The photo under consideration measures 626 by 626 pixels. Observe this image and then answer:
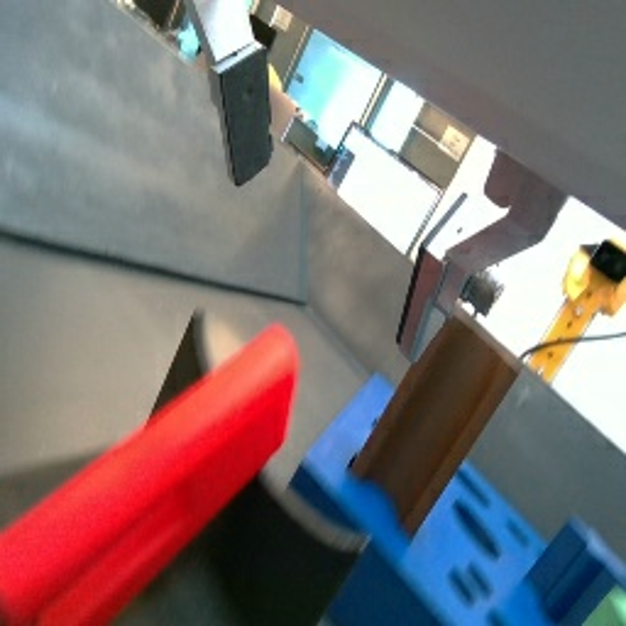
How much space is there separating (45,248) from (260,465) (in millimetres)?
245

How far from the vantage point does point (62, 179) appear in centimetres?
31.3

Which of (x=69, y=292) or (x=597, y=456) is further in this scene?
(x=597, y=456)

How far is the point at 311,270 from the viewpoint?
65.9 cm

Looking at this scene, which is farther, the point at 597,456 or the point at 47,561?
the point at 597,456

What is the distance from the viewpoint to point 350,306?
62.1cm

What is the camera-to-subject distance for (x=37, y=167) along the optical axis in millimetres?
298

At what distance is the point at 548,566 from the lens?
0.918 feet

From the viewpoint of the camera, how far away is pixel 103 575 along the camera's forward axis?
0.12 meters

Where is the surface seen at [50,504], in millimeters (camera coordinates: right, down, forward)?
(-71, 40, 105)

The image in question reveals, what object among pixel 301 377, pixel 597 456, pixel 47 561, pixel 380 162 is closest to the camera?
pixel 47 561

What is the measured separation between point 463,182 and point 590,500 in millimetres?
3536

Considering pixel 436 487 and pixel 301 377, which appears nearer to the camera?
pixel 436 487

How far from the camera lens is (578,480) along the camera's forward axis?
46.9 cm

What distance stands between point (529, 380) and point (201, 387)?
50.9cm

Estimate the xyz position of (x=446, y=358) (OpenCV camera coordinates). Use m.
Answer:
(0.084, 0.020, 0.227)

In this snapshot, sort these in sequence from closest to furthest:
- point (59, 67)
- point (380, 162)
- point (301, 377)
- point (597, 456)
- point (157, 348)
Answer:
point (157, 348)
point (59, 67)
point (301, 377)
point (597, 456)
point (380, 162)

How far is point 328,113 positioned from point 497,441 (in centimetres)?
459.4

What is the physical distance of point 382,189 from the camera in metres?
2.31

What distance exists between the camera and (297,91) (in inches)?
191.11

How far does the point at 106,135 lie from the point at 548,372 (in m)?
0.60

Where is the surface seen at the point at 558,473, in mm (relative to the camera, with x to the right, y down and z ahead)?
(320, 152, 478)

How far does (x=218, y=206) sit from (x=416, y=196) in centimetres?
192.5
